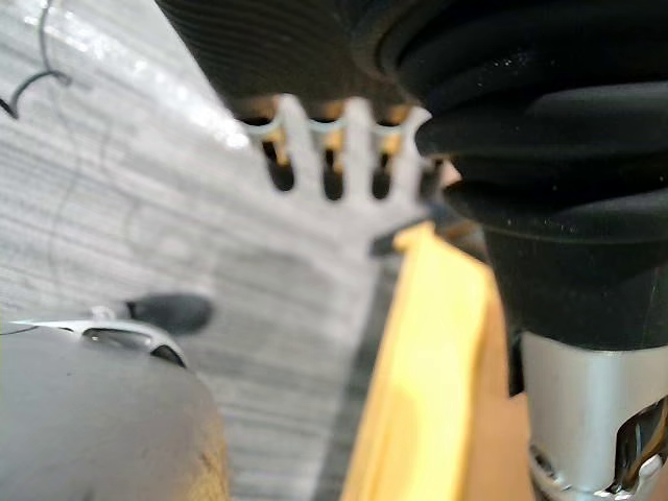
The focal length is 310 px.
Q: What's the additional depth of the point at [446, 285] compared with the point at [429, 109]?
1) 8 in 2) 17 in
A: 2
Q: What's the camera depth reading for the point at [557, 363]?
1) 11 in 2) 3 in 3) 5 in 4) 7 in
A: 2
Q: nearer the camera? the point at [333, 248] or the point at [422, 291]
1) the point at [333, 248] 2) the point at [422, 291]
A: 2
Q: Estimate the camera's range to the point at [146, 229].
1) 86 in 2) 20 in 3) 53 in 4) 32 in
A: 2
Q: What is the depth value of the point at [205, 231]?
1) 14 in 2) 22 in 3) 33 in 4) 9 in
A: 2
